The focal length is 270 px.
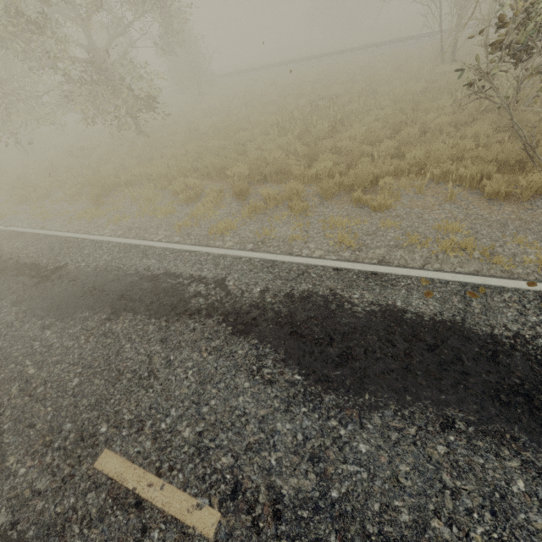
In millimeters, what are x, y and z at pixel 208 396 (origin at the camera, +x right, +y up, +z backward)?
(-732, -1478, -3186)

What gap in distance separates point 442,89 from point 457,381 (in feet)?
42.4

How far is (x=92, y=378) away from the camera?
367cm

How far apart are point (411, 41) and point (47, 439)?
30631 mm

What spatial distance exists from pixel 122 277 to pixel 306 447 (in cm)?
460

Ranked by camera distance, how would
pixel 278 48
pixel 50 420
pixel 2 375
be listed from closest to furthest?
pixel 50 420 < pixel 2 375 < pixel 278 48

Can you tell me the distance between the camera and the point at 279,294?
14.0 feet

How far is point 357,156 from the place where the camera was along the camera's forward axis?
7656 mm

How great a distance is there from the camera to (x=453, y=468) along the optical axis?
231 centimetres

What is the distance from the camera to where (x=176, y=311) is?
4.38m

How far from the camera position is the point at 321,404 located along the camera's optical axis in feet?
9.50

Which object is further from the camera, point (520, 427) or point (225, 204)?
point (225, 204)

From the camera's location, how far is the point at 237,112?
602 inches

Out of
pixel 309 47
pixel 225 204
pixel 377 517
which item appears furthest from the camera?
pixel 309 47

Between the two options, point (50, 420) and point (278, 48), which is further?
point (278, 48)

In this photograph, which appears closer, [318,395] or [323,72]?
[318,395]

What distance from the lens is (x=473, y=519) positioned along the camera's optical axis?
2072 millimetres

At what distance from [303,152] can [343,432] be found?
7770 mm

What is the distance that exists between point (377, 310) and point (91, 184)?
33.2 feet

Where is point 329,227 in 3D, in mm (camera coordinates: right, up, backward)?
(1233, 927, -5762)

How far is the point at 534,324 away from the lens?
318 cm

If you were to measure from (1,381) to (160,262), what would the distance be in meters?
2.92
